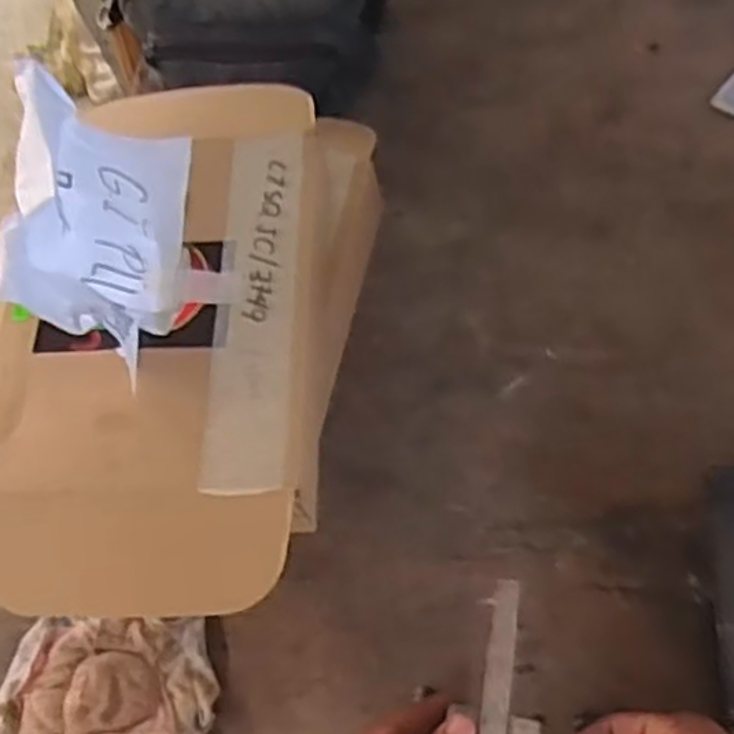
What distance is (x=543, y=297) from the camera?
0.717 m

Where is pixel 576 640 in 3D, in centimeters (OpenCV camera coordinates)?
(14.1, 18.4, 61.2)

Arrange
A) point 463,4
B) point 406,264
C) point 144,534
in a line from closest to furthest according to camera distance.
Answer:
point 144,534
point 406,264
point 463,4

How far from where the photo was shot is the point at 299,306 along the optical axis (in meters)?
0.571

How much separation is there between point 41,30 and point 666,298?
6.257ft

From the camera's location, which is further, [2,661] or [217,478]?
[2,661]

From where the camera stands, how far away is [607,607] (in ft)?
2.024

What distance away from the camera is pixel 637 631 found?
0.607 metres

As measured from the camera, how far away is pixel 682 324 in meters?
0.689

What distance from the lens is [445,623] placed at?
24.31 inches

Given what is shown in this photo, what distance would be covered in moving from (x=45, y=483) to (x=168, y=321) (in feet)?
0.399

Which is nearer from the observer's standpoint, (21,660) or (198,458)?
(198,458)

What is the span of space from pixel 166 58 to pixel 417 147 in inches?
9.14

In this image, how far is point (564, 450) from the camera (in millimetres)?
656

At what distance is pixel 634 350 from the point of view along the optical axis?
0.683m

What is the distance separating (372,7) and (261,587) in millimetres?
534

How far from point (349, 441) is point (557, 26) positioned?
456 mm

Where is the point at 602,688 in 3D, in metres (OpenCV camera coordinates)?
(0.155, 0.210, 0.595)

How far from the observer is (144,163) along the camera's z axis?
632mm

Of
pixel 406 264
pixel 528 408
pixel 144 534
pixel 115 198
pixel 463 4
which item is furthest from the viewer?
pixel 463 4

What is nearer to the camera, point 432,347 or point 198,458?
point 198,458

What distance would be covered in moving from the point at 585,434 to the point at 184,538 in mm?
303

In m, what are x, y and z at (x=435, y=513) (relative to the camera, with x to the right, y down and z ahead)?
(0.050, 0.106, 0.657)
